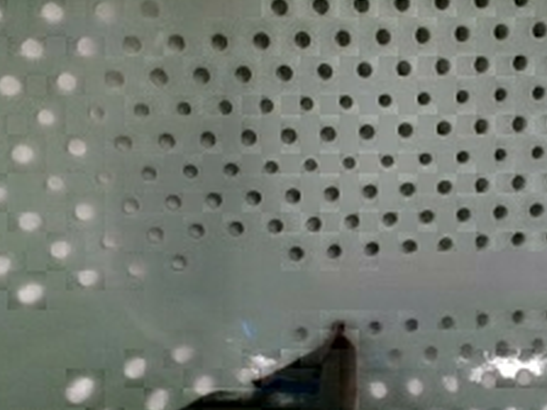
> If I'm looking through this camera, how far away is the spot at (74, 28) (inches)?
I'd say 7.1 inches.
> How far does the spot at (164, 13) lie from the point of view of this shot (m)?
The spot at (164, 13) sits about 0.177 metres away.
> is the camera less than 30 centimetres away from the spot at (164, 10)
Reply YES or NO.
YES
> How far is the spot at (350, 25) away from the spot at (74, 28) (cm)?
Roughly 6.2 centimetres in a straight line.
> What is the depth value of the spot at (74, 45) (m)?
I'd say 0.180 metres.
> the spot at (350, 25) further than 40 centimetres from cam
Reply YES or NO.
NO
